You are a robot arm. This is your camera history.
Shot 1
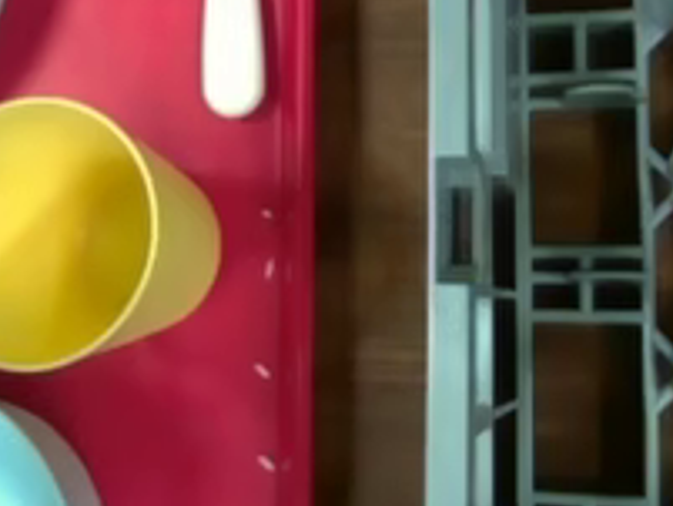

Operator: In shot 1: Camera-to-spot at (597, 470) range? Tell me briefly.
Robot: Depth: 33.5 centimeters.
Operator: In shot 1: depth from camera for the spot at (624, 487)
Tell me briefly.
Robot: Roughly 33.1 centimeters.
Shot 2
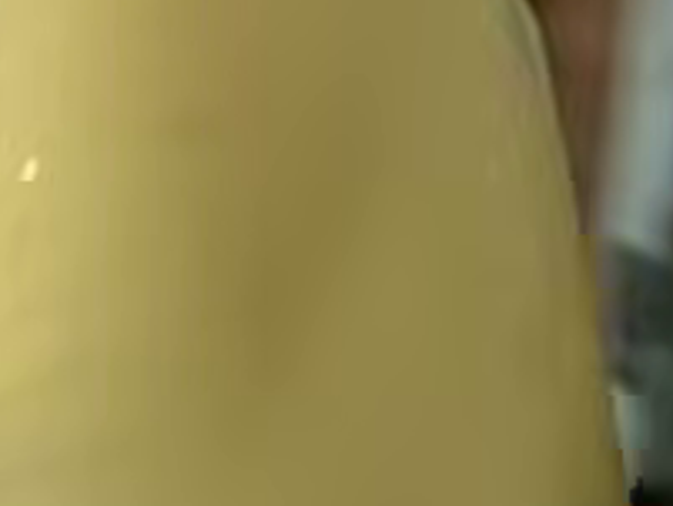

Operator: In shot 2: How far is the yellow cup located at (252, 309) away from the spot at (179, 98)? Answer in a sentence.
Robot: They're about 2.0 centimeters apart.
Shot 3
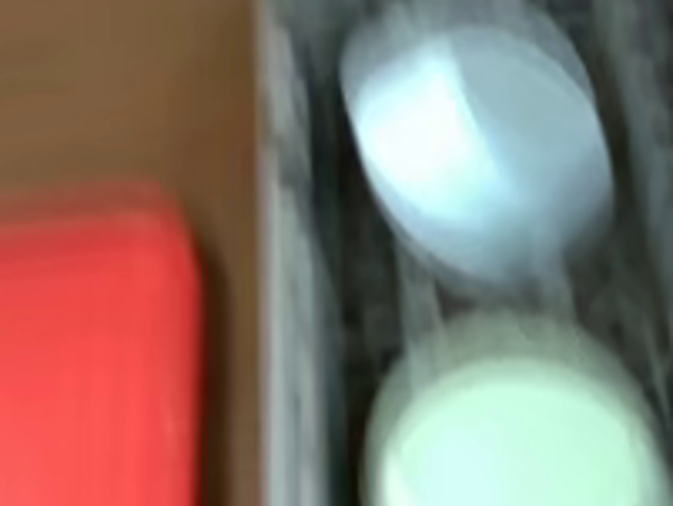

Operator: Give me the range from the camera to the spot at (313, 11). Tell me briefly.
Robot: Looks like 55.1 centimeters.
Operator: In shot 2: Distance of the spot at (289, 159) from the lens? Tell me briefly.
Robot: Looks like 8.5 centimeters.
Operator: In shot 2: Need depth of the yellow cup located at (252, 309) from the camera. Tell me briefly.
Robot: Estimated at 7.9 centimeters.
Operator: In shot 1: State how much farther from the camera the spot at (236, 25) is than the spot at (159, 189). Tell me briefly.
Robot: Just about 7.3 centimeters.
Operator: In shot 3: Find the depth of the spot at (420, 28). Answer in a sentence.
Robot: The spot at (420, 28) sits about 48.6 centimeters away.
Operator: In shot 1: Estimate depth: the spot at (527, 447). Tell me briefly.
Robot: Approximately 33.0 centimeters.
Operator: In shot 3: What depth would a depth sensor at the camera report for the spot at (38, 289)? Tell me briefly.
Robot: About 58.0 centimeters.
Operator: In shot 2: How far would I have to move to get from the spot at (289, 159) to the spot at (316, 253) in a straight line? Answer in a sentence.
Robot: I get 0.8 centimeters.
